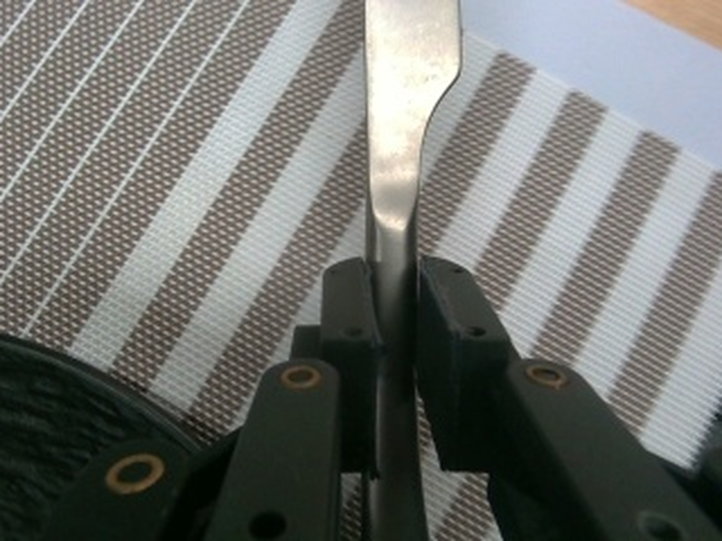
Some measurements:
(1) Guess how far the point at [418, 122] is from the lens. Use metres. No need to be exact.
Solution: About 0.10 m from the camera.
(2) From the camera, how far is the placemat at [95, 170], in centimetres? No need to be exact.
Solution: Approximately 13 cm.
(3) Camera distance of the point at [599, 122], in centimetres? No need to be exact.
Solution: It's 14 cm away.
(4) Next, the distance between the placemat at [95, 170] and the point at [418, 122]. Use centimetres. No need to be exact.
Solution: ~9 cm
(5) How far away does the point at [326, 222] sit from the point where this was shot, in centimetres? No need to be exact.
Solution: 13 cm from the camera.
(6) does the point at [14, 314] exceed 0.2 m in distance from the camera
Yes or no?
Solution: No
